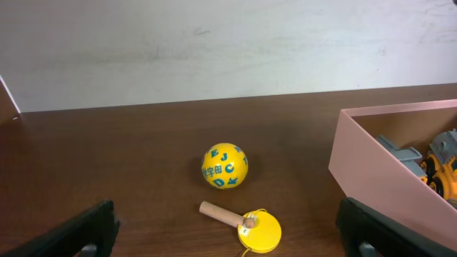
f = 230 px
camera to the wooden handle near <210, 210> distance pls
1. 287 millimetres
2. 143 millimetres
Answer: 1
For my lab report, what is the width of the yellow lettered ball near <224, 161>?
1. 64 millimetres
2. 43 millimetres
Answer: 1
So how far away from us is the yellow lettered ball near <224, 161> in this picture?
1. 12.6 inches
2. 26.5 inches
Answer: 1
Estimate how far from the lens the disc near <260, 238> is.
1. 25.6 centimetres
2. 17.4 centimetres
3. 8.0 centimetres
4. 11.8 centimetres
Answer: 1
